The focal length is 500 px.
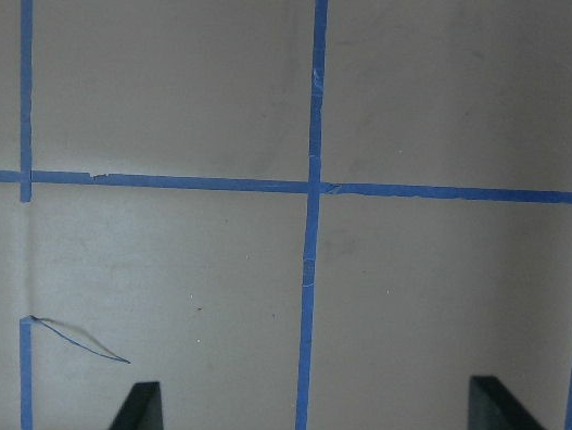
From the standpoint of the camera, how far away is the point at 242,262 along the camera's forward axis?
0.44 metres

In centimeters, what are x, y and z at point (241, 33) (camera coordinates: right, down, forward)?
(-3.7, -15.0, 41.5)

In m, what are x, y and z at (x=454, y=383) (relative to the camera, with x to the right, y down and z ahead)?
(0.149, 0.149, 0.452)

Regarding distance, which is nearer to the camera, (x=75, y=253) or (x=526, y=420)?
(x=526, y=420)

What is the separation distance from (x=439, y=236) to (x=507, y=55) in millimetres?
159

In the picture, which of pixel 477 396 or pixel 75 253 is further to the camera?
pixel 75 253

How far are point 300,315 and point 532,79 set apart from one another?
0.28 m

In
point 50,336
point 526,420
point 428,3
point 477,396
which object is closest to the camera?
point 526,420

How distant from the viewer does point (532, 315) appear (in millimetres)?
445

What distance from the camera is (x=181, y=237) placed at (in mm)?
435

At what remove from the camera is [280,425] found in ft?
1.49

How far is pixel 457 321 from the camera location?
445 mm

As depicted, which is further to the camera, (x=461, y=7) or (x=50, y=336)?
(x=50, y=336)

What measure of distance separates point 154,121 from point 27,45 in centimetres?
12.2

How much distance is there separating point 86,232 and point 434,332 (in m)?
0.32

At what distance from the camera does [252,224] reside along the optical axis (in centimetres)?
43.4

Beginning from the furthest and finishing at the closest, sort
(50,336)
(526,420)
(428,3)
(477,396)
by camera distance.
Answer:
(50,336), (428,3), (477,396), (526,420)

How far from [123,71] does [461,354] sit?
38.0 centimetres

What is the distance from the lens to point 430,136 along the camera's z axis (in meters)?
0.43

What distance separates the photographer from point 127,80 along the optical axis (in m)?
0.42

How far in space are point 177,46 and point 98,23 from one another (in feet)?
0.22

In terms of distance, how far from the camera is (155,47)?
0.42m

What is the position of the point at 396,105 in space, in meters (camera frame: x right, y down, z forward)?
(0.092, -0.091, 0.423)
